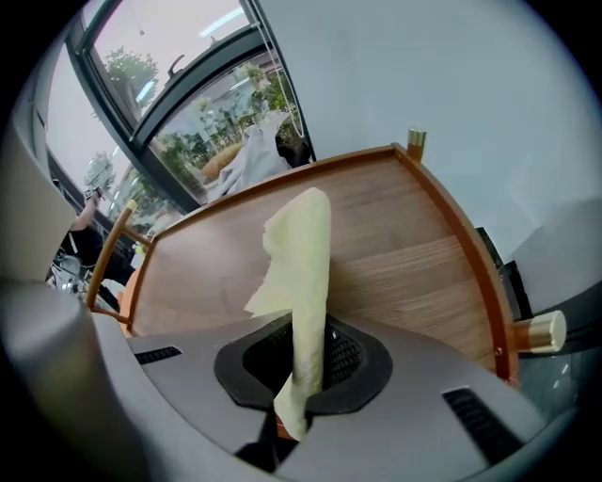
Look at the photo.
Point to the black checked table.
no black checked table in this image
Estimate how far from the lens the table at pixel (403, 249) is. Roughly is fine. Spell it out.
one hundred eight millimetres
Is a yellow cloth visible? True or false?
true
